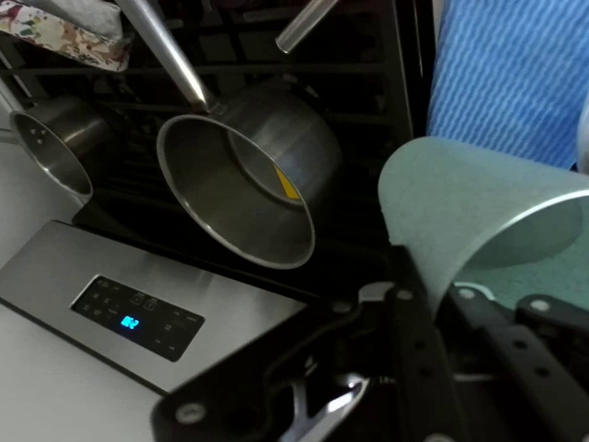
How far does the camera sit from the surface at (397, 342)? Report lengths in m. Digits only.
0.097
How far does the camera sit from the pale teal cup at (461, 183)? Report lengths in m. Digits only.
0.155
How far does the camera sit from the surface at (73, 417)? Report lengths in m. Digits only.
0.705
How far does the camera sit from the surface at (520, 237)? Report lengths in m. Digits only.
0.199
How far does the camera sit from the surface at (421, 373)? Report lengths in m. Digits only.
0.086
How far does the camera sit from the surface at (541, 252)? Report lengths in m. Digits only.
0.194
